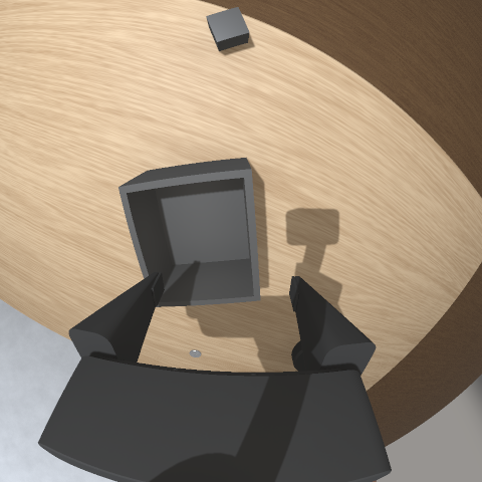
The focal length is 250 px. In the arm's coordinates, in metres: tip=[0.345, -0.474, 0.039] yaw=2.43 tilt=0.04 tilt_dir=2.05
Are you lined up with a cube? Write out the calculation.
Cube: pixel (228, 28)
Spot straight below the gripper: (228, 231)
Error right in the picture ≈ -0.001 m
Error up in the picture ≈ 0.199 m
Picture right, in the arm's axes = (cos(yaw), sin(yaw)) = (cos(2.43), sin(2.43)) = (-0.757, 0.653)
Picture up, in the arm's axes = (-sin(yaw), cos(yaw)) = (-0.653, -0.757)
Move = error right * picture right + error up * picture up = -0.001 * (-0.757, 0.653) + 0.199 * (-0.653, -0.757) = (-0.129, -0.151) m
Target = tip + move = (0.345, -0.474) + (-0.129, -0.151) = (0.216, -0.625) m
Length of the move = sqrt((-0.129)^2 + (-0.151)^2) = 0.199 m
Lined up (within 0.02 m)? 0.199 >= 0.02, so no
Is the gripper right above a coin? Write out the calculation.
Coin: pixel (195, 353)
Spot straight below the gripper: (228, 231)
Error right in the picture ≈ -0.051 m
Error up in the picture ≈ -0.208 m
Picture right, in the arm's axes = (cos(yaw), sin(yaw)) = (cos(2.43), sin(2.43)) = (-0.757, 0.653)
Picture up, in the arm's axes = (-sin(yaw), cos(yaw)) = (-0.653, -0.757)
Move = error right * picture right + error up * picture up = -0.051 * (-0.757, 0.653) + (-0.208) * (-0.653, -0.757) = (0.174, 0.124) m
Target = tip + move = (0.345, -0.474) + (0.174, 0.124) = (0.519, -0.350) m
Length of the move = sqrt(0.174^2 + 0.124^2) = 0.214 m
Lined up (within 0.02 m)? 0.214 >= 0.02, so no
